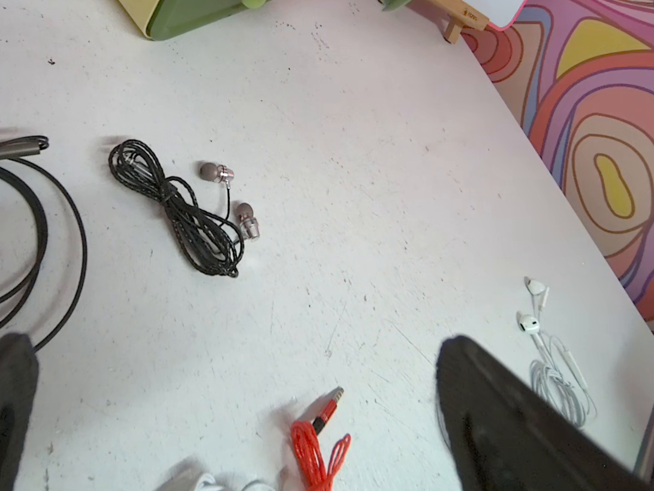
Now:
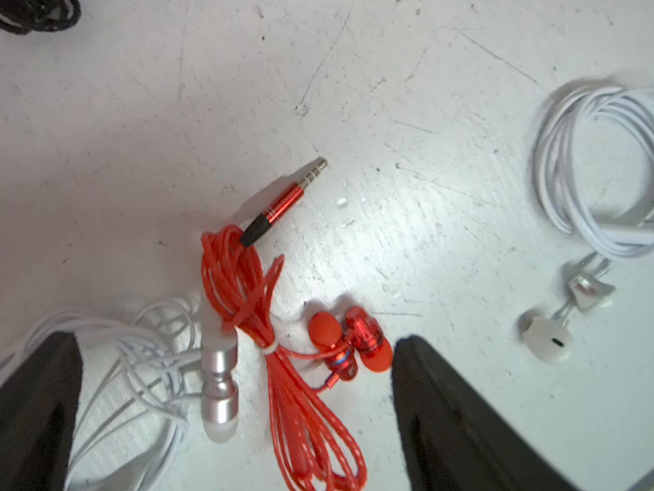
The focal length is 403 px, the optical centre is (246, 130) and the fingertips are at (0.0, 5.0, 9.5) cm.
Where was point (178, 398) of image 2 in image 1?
out of view
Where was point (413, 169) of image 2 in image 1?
[383, 405]
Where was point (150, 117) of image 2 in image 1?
[255, 340]
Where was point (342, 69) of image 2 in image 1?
[345, 332]
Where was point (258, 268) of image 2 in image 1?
[319, 456]
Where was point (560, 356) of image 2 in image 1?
out of view
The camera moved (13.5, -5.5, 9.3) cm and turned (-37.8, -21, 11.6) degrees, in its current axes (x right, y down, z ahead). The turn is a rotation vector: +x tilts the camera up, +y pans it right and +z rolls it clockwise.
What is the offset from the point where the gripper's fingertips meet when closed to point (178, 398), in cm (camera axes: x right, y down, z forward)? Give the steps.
In image 1: out of view, so can't triangulate
Depth ≈ 13.5 cm
Right of the camera ≈ -2.3 cm
Down from the camera ≈ 8.4 cm
Offset = (right, down, depth) - fingertips = (-2.3, 8.4, 13.5) - (0.0, 5.0, 9.5) = (-2.3, 3.4, 4.0) cm
Between the fingers? no
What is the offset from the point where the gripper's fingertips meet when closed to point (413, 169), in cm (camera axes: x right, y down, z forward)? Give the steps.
In image 1: (383, 405)
Lens distortion: small
Corrected for the turn = (383, 405) rotated by (37.8, 21, -11.6) degrees = (568, 79)
Disparity in x = 568 - 413 = 155 px
Pixels from centre = 568 - 246 = 322 px
Depth = (focal length * move right - pixels from centre * move ahead) / disparity = (403 * 13.5 - 322 * 9.3) / 155 = (5440.5 - 2994.6) / 155 = 2445.9 / 155 = 15.8 cm
Right of the camera = (x - centre x) * depth / focal length = (413 - 246) * 15.8 / 403 = 6.5 cm
Down from the camera = (y - centre y) * depth / focal length = (169 - 130) * 15.8 / 403 = 1.5 cm
Offset = (right, down, depth) - fingertips = (6.5, 1.5, 15.8) - (0.0, 5.0, 9.5) = (6.5, -3.5, 6.3) cm
Between the fingers? no
